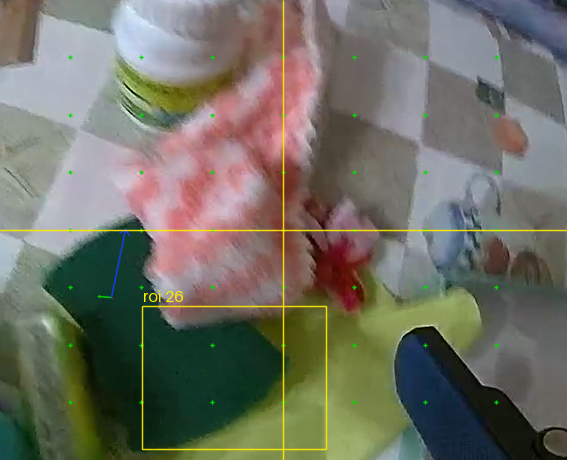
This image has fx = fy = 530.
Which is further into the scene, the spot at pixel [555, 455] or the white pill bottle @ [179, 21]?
The white pill bottle @ [179, 21].

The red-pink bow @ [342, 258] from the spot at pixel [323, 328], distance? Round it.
4 centimetres.

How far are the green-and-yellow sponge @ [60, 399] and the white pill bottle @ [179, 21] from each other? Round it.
15 centimetres.

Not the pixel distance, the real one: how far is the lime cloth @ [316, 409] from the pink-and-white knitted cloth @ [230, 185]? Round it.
12 centimetres.

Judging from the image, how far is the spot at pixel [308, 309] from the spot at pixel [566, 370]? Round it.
17 centimetres.

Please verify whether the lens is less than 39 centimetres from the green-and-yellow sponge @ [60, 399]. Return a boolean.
True

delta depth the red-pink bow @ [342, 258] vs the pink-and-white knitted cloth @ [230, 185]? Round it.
6 centimetres.

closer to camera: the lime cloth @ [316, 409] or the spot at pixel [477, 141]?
The lime cloth @ [316, 409].

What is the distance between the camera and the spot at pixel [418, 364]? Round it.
11 centimetres.

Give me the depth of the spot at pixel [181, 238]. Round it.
18 centimetres.

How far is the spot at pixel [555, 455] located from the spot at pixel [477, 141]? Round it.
28 centimetres.

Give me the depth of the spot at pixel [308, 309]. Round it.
26 centimetres.

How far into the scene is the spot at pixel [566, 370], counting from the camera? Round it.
29 centimetres.

